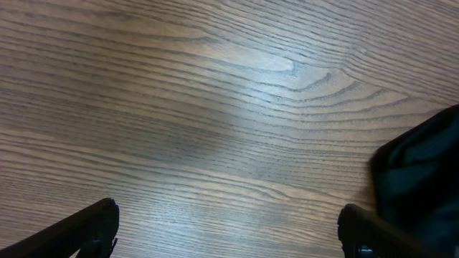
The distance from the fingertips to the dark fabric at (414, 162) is 249mm.
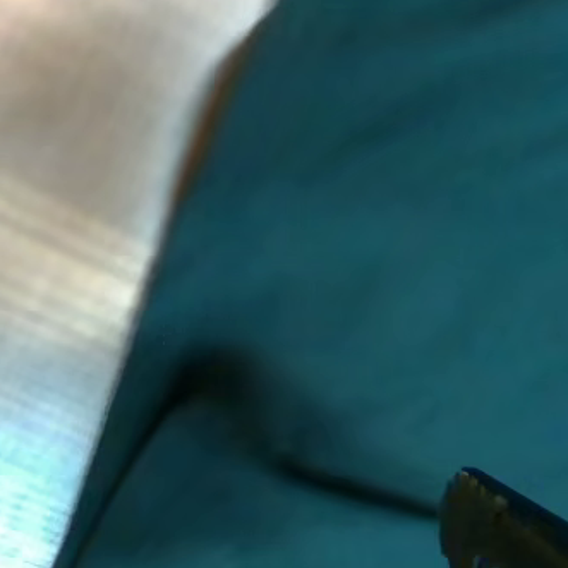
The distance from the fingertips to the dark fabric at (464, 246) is 110mm.
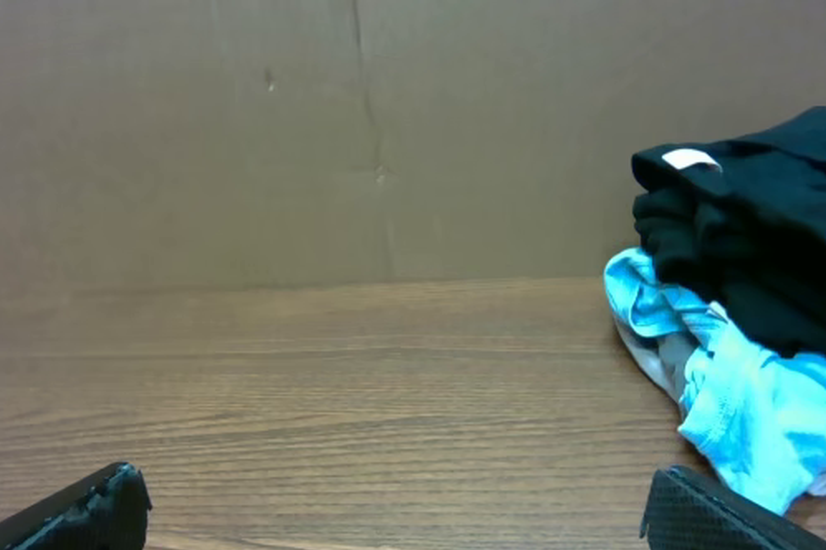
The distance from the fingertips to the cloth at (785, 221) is 283mm.
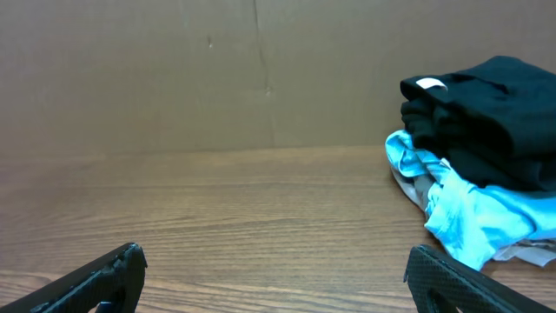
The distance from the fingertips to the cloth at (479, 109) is 291mm.
